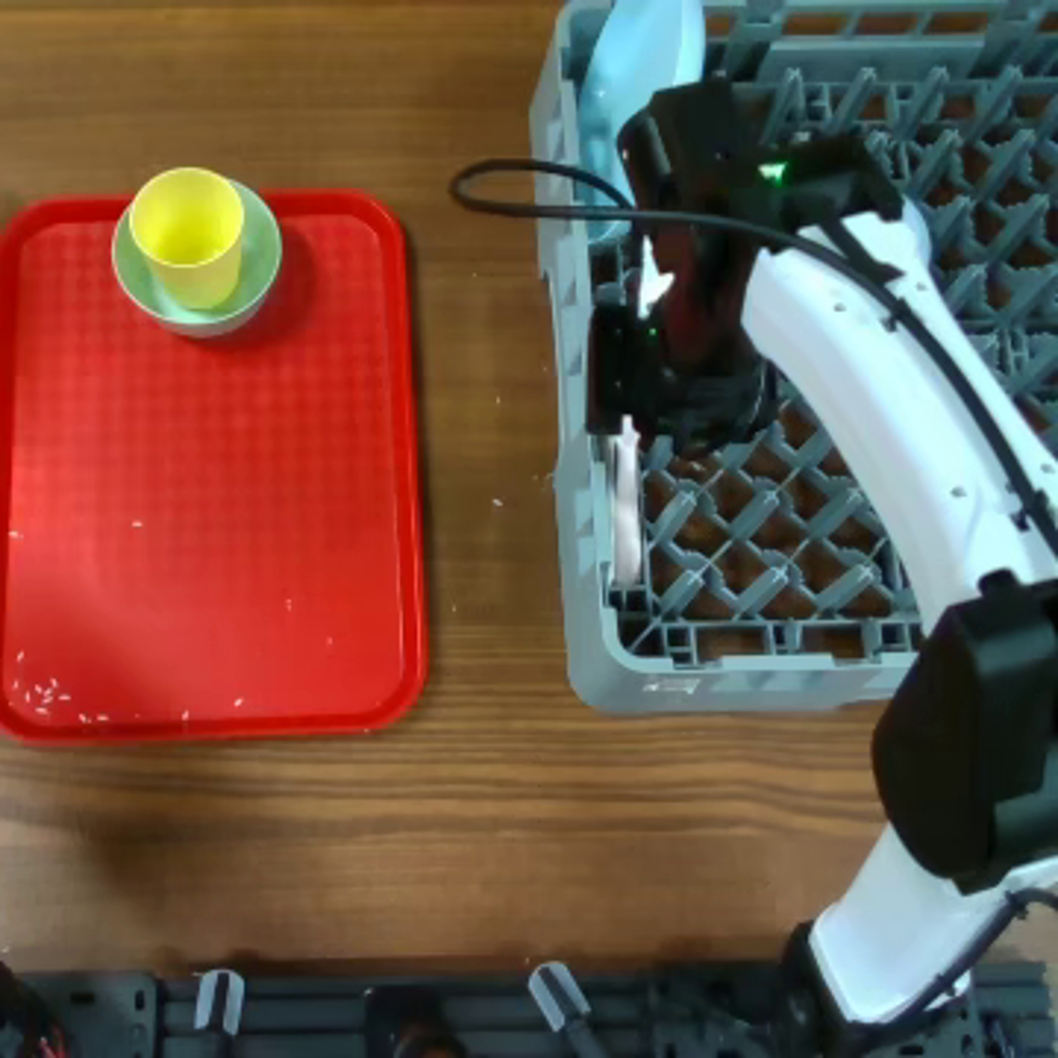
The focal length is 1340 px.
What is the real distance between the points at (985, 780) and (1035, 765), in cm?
1.8
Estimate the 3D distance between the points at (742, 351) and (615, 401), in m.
0.088
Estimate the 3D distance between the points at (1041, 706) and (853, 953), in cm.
25.2
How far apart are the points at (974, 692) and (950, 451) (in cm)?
9.4
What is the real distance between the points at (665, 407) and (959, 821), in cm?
31.4
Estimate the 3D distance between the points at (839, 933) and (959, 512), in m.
0.283
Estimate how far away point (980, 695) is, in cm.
43.8
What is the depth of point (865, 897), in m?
0.624
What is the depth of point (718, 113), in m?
0.643
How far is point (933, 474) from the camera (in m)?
0.480
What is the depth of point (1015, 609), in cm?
44.1
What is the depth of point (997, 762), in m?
0.454
